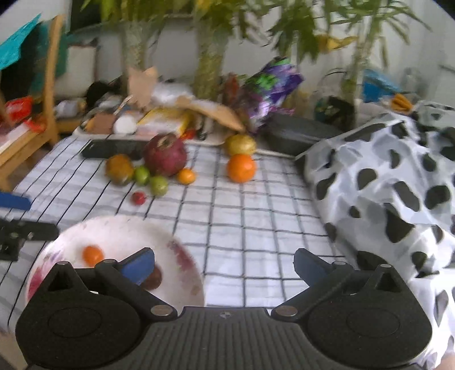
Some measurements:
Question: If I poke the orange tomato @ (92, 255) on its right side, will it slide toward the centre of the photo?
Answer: No

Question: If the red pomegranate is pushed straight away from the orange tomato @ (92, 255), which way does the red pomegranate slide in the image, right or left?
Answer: Right

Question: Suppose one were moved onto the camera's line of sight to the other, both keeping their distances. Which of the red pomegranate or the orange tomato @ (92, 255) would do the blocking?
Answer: The orange tomato

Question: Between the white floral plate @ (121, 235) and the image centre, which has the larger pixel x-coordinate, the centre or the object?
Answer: The centre

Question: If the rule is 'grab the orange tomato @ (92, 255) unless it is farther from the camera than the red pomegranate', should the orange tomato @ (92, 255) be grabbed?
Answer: Yes

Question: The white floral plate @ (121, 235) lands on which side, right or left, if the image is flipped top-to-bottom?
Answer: Left

